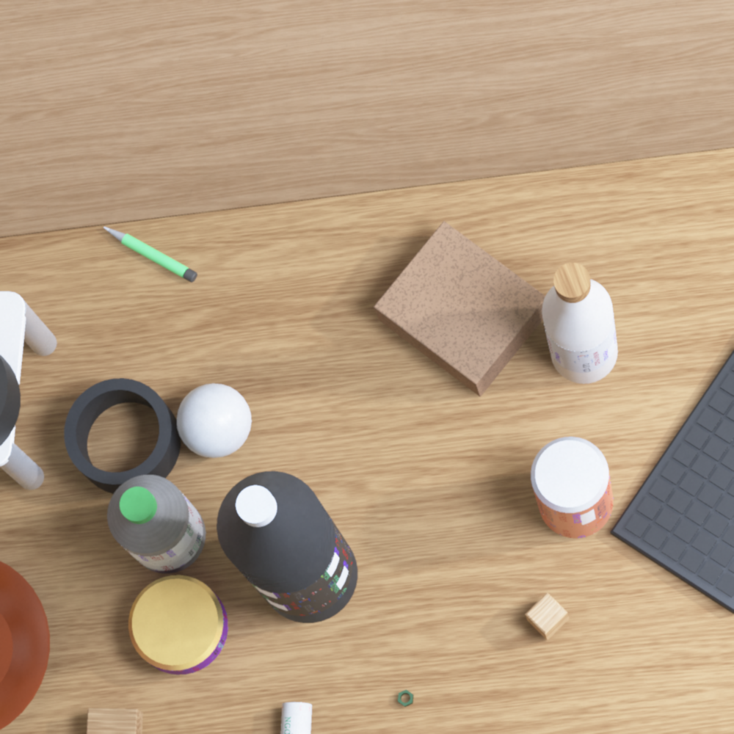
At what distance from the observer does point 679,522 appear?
247.9 centimetres

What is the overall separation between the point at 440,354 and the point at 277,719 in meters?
0.353

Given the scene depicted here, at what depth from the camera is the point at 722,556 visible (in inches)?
97.00

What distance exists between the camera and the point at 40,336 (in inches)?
100.37

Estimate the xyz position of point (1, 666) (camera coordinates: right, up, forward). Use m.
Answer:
(-0.328, -0.268, 2.528)

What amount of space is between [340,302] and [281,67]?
43.41 inches

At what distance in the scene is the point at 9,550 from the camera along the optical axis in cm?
255.9

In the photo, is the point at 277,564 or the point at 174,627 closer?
the point at 277,564

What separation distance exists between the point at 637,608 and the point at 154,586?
0.426m

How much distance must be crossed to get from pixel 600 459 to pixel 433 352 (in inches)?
8.07

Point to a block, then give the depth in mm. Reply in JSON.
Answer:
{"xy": [547, 616], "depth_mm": 2449}

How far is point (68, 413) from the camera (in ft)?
8.313

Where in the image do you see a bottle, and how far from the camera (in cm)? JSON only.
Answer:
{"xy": [287, 546], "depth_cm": 226.4}

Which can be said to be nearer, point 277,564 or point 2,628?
point 277,564

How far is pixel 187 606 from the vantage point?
98.04 inches

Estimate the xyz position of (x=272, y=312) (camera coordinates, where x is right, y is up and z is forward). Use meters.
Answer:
(-0.086, 0.050, 2.585)

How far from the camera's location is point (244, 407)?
251.8 cm

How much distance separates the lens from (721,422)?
249.7 centimetres
